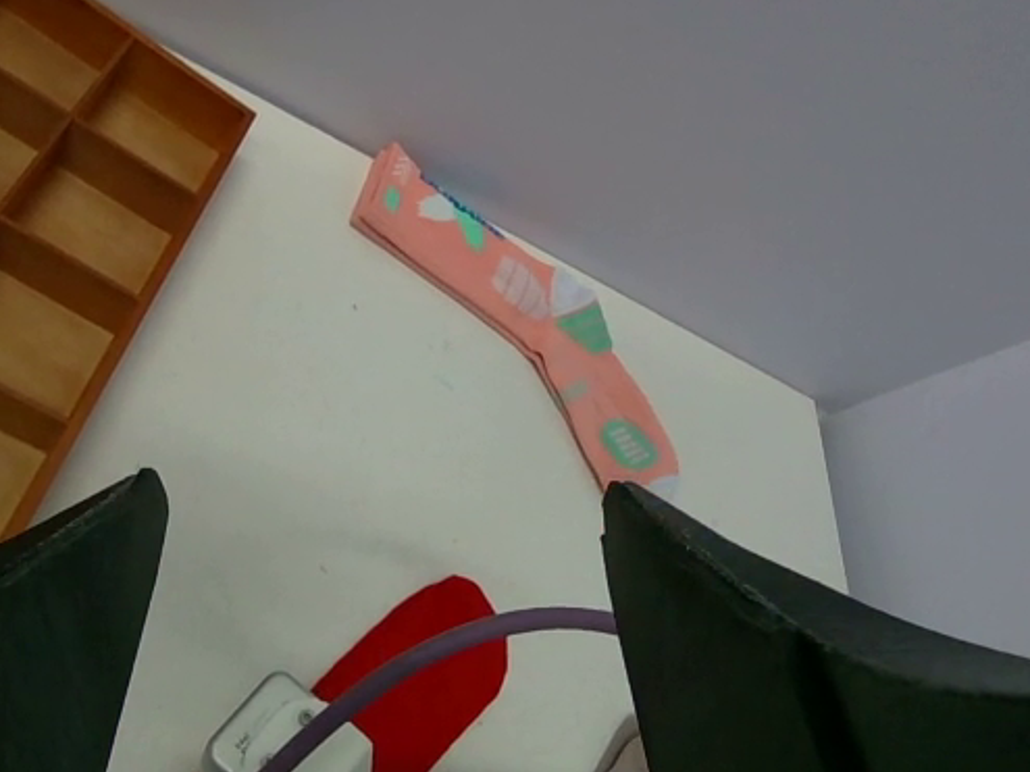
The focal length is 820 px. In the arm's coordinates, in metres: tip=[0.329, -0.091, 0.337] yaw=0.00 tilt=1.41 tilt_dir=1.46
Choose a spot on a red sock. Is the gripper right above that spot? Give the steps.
Red sock: pixel (419, 721)
Going straight down, the gripper lands at: (4, 697)
Offset right in the picture ≈ 0.234 m
Offset up in the picture ≈ 0.008 m (measured parallel to the ground, though from here the point appears below the landing spot)
Picture right, in the arm's axes = (cos(yaw), sin(yaw)) = (cos(0.00), sin(0.00)) = (1.000, 0.000)
Picture up, in the arm's axes = (-sin(yaw), cos(yaw)) = (0.000, 1.000)
Move = offset right × picture right + offset up × picture up = 0.234 × (1.000, 0.000) + 0.008 × (0.000, 1.000) = (0.234, 0.008) m
New position = tip + move = (0.329, -0.091) + (0.234, 0.008) = (0.563, -0.083) m
Distance to move = √(0.234² + 0.008²) = 0.234 m
Lined up (within 0.02 m)? 0.234 ≥ 0.02, so no
